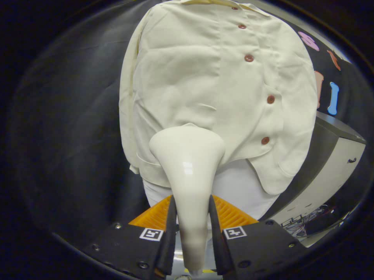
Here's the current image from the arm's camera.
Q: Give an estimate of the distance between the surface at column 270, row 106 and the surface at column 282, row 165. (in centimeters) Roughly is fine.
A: 13 cm
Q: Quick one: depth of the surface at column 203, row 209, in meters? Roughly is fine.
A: 0.12 m
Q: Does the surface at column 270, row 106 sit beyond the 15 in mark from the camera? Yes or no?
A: no
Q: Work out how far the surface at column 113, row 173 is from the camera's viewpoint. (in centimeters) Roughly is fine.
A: 33 cm
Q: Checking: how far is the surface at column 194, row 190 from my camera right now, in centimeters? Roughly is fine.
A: 13 cm
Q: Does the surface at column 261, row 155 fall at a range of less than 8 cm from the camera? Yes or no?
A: no
